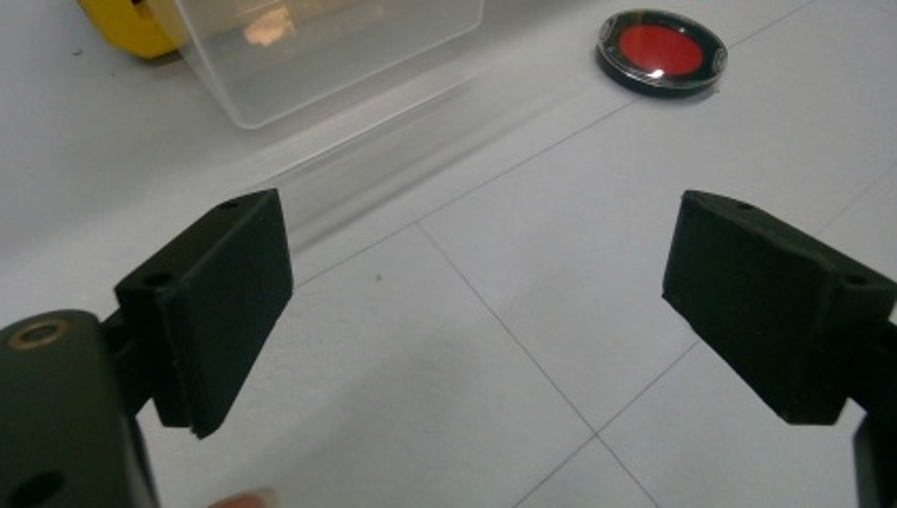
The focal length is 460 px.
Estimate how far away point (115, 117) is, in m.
0.20
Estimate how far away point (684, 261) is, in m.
0.09
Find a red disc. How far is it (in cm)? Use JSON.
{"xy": [658, 47], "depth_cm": 22.5}
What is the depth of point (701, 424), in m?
0.14
